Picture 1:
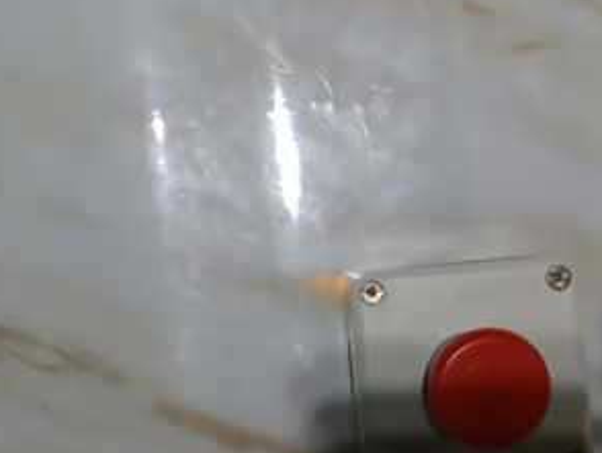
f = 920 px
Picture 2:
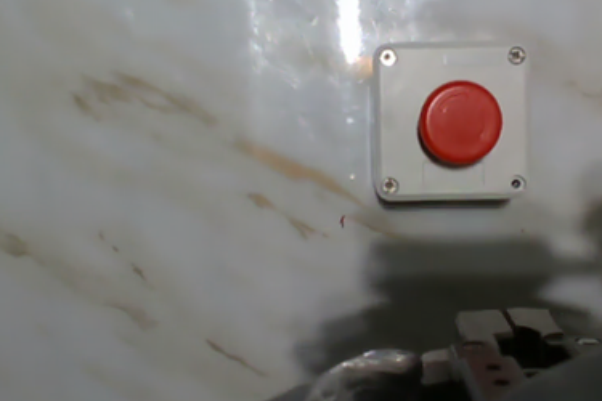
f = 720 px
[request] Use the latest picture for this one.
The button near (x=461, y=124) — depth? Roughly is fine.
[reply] About 304 millimeters from the camera.
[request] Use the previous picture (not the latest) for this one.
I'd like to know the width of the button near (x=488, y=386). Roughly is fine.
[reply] I'd put it at 36 millimeters.
